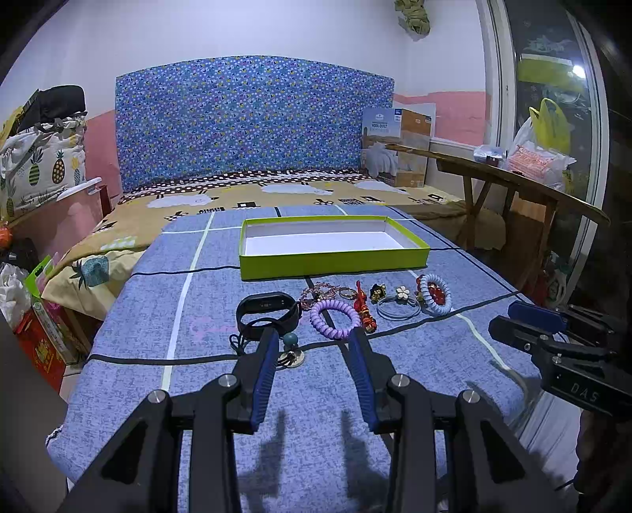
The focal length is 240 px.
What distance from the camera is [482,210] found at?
0.989m

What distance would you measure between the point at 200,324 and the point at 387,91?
2006 millimetres

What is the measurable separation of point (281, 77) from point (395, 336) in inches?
64.71

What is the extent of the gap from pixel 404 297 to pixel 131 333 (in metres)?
0.306

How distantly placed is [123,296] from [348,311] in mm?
280

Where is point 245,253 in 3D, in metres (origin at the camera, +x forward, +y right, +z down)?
(0.366, -0.103, -0.027)

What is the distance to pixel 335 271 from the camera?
32.4 centimetres

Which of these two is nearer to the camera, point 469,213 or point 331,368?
point 331,368

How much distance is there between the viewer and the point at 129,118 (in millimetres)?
948

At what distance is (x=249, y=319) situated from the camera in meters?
0.244

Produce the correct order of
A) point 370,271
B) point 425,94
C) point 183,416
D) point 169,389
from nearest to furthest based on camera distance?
point 183,416 < point 169,389 < point 370,271 < point 425,94

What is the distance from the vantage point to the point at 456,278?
0.332m

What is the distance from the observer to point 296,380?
6.94 inches

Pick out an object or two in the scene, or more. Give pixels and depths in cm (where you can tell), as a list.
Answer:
- red tassel charm (363, 308): 24.4 cm
- wooden table (513, 186)
- black wristband (268, 310): 25.5 cm
- empty lime-green box (333, 260): 31.4 cm
- flower hair tie (399, 302)
- purple spiral band (335, 318)

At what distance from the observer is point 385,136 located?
1325mm

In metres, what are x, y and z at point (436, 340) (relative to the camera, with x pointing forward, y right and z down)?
(0.215, 0.124, 0.070)

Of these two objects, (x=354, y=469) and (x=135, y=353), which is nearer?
(x=354, y=469)

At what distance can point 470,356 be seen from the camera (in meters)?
0.195
